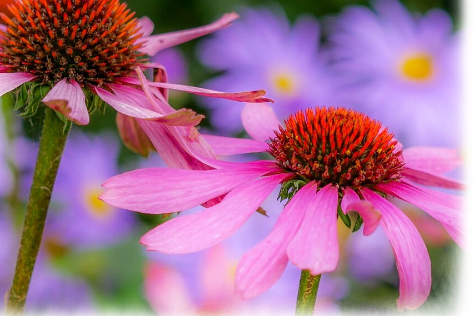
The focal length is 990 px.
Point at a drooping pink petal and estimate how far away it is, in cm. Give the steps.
Pixel: (171, 187)
Opposite edges: (100, 197), (264, 172)
Apparent span = √((264 - 100)² + (197 - 172)²) = 166 px
Real span ≈ 4.3 cm
Depth = focal length × real span / apparent span = 990 × 4.3 / 166 = 25.6 cm
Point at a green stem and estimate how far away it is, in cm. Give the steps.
Pixel: (36, 206)
Opposite edges: (14, 312), (55, 113)
Apparent span = √((55 - 14)² + (312 - 113)²) = 203 px
Real span ≈ 5.7 cm
Depth = focal length × real span / apparent span = 990 × 5.7 / 203 = 27.8 cm
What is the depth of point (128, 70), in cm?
30.7
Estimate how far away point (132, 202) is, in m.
0.254
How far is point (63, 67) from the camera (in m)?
0.292
